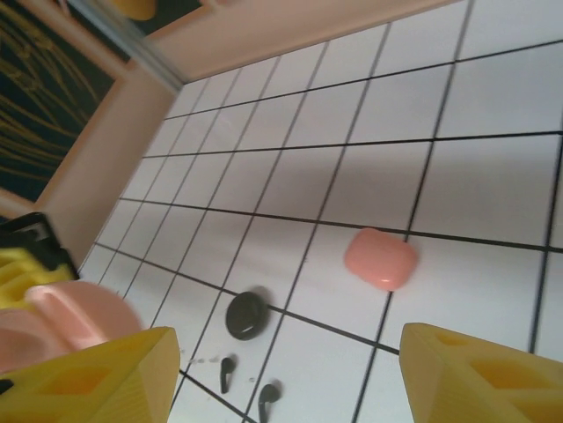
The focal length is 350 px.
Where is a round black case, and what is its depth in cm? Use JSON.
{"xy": [246, 315], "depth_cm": 34.8}
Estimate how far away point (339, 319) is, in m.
0.308
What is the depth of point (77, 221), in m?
0.716
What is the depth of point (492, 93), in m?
0.323
